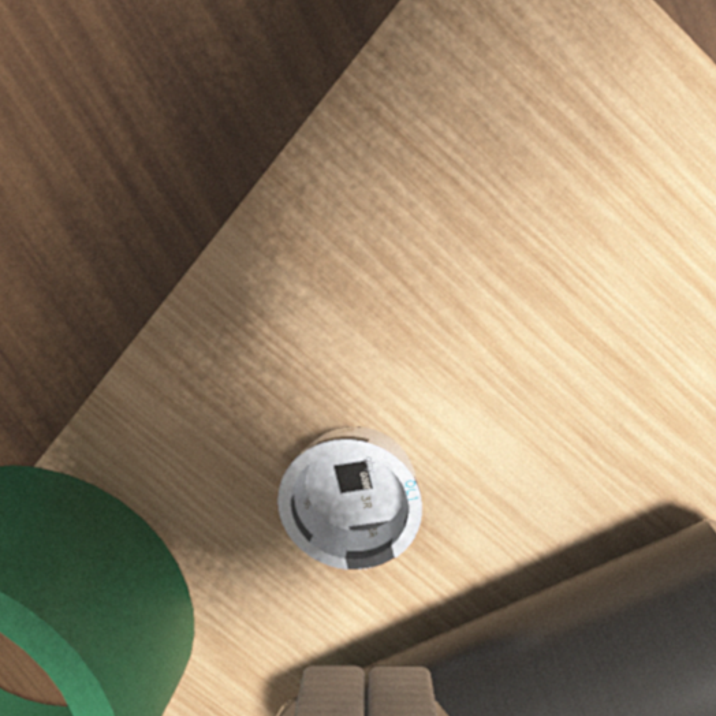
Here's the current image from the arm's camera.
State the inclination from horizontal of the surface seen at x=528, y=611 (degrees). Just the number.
82
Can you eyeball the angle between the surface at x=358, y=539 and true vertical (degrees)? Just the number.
10
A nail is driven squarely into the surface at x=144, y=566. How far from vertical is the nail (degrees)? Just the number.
90
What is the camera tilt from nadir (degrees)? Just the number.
18
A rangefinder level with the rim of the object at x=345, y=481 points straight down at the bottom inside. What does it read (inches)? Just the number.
0.4
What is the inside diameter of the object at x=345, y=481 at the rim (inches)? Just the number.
1.2
